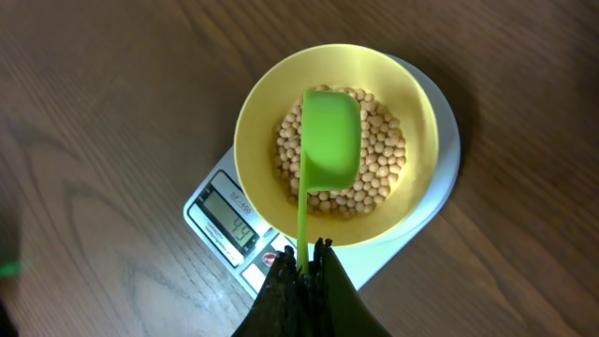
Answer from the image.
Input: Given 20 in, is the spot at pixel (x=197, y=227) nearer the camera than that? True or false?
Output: True.
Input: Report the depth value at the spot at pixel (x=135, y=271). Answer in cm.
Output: Around 29.8 cm.
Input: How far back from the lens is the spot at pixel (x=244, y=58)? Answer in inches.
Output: That's 11.1 in.
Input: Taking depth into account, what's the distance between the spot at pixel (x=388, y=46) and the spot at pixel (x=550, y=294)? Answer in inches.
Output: Looks like 8.8 in.
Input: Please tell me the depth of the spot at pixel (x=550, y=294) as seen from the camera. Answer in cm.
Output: Looks like 21.7 cm.
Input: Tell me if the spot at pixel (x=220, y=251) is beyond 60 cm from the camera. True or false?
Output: False.
